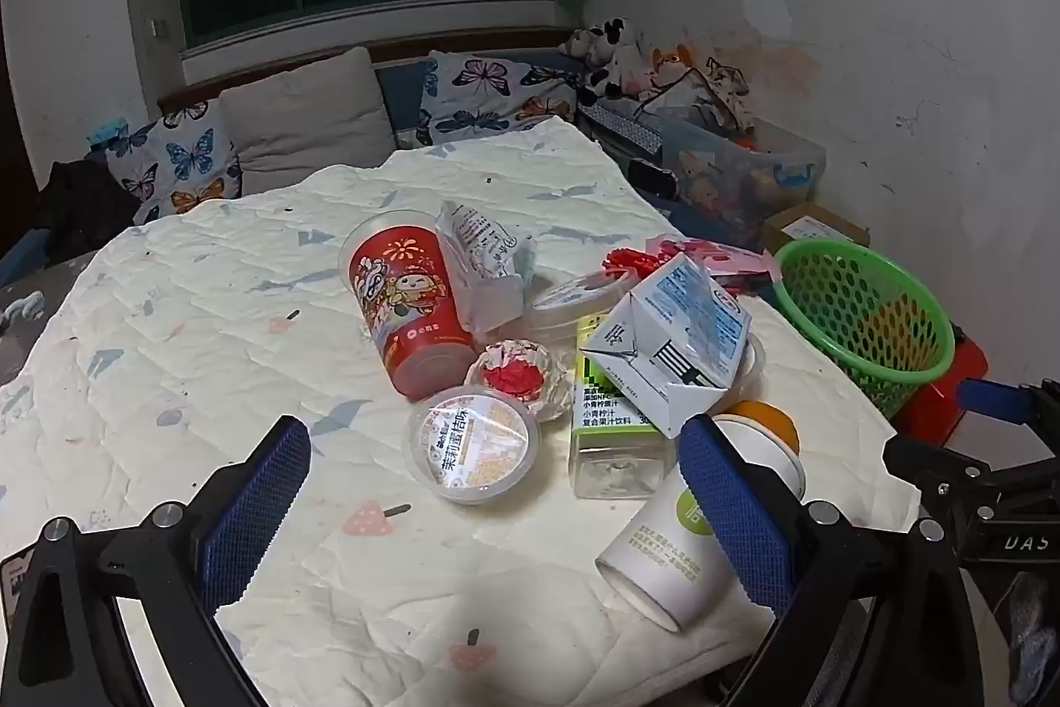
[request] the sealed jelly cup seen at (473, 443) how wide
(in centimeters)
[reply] It measures about 6.7 centimetres.
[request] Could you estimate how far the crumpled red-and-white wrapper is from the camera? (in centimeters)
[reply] About 24.9 centimetres.
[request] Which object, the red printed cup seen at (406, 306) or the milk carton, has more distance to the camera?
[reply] I'd go with the red printed cup.
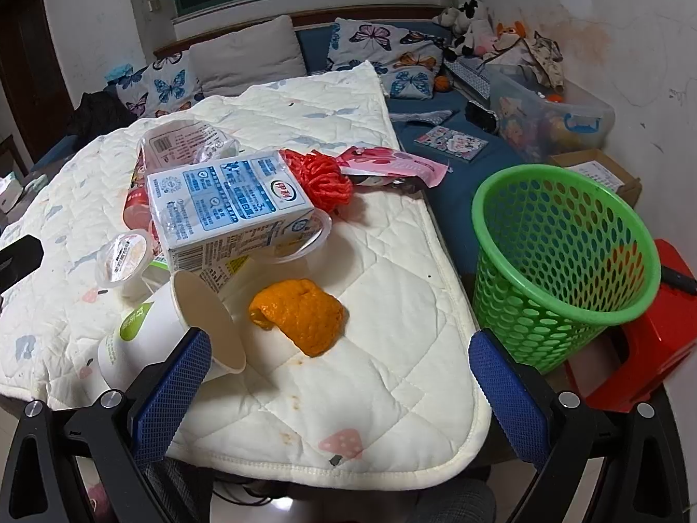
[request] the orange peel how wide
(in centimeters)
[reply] It measures about 6.2 centimetres.
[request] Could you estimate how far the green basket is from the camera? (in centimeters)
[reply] About 45.2 centimetres.
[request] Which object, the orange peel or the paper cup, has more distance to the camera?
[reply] I'd go with the orange peel.
